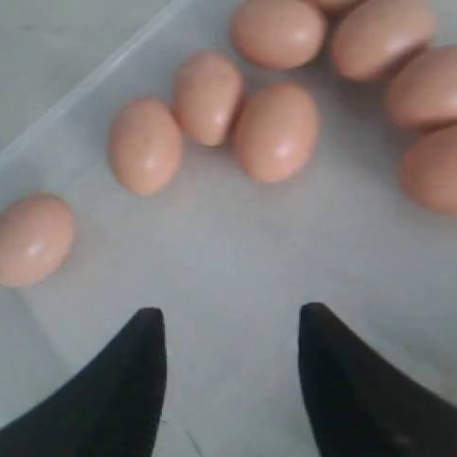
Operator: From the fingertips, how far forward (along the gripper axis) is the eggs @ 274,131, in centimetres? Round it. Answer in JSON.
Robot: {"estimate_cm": 14}
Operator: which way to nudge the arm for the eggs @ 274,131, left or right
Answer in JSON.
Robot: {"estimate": "right"}
